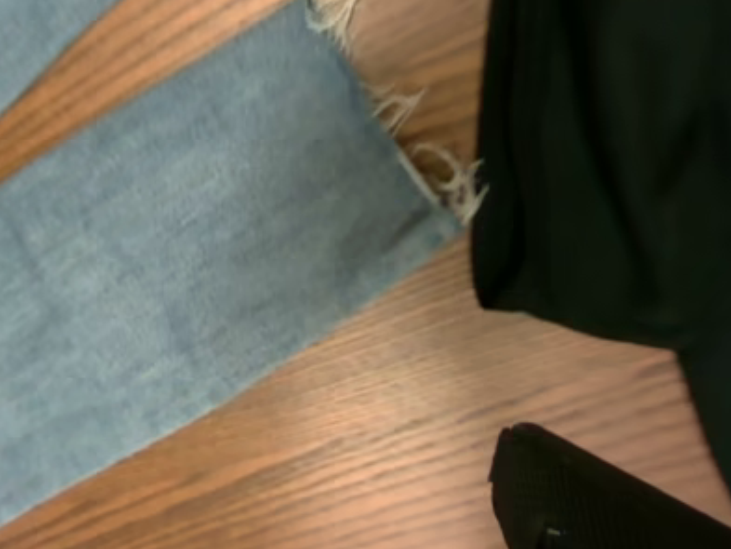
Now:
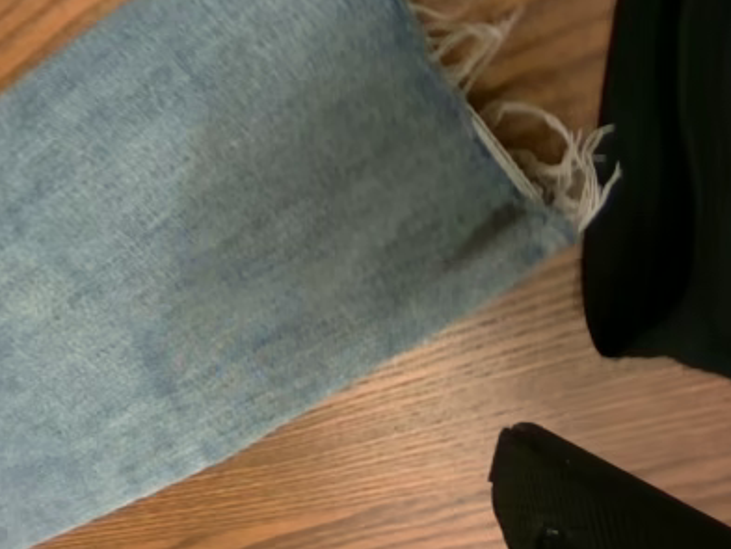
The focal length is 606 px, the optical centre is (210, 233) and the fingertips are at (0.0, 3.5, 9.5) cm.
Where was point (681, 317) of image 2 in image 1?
[524, 280]
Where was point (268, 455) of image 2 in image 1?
[258, 398]
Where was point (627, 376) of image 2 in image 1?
[503, 328]
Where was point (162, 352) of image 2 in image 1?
[185, 317]
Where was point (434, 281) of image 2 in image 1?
[376, 259]
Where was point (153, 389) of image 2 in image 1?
[175, 347]
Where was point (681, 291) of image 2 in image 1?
[527, 265]
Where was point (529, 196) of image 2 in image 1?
[433, 202]
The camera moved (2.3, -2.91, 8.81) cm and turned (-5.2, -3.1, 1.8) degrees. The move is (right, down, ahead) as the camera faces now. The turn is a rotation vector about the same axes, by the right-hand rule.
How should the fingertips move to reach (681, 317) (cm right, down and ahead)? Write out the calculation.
In image 1: (524, 280)
Lens distortion: small
With the camera's turn undone = (524, 280) rotated by (5.2, 3.1, -1.8) degrees = (567, 215)
Shift in x = 567 - 681 = -114 px
Pixels from centre = 567 - 210 = 357 px
Depth = (focal length * move right - pixels from centre * move ahead) / shift = (606 * 2.3 - 357 * 8.81) / (-114) = (1393.8 - 3145.17) / (-114) = -1751.37 / (-114) = 15.4 cm
Right of the camera: about 12.2 cm
Down from the camera: about 2.1 cm
From the fingertips = (right, down, depth) - fingertips = (12.2, 2.1, 15.4) - (0.0, 3.5, 9.5) = (12.2, -1.4, 5.9) cm
Would the fingertips close on that exact spot? no
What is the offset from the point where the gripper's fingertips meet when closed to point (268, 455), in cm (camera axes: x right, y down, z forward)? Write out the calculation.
In image 1: (258, 398)
Lens distortion: small
With the camera's turn undone = (258, 398) rotated by (5.2, 3.1, -1.8) degrees = (294, 339)
Shift in y = 339 - 455 = -116 px
Pixels from centre = 339 - 233 = 106 px
Depth = (focal length * move down - pixels from centre * move ahead) / shift = (606 * (-2.91) - 106 * 8.81) / (-116) = (-1763.46 - 933.86) / (-116) = -2697.32 / (-116) = 23.3 cm
Right of the camera = (x - centre x) * depth / focal length = (268 - 210) * 23.3 / 606 = 2.2 cm
Down from the camera = (y - centre y) * depth / focal length = (455 - 233) * 23.3 / 606 = 8.5 cm
From the fingertips = (right, down, depth) - fingertips = (2.2, 8.5, 23.3) - (0.0, 3.5, 9.5) = (2.2, 5.0, 13.8) cm
Would the fingertips close on that exact spot? no
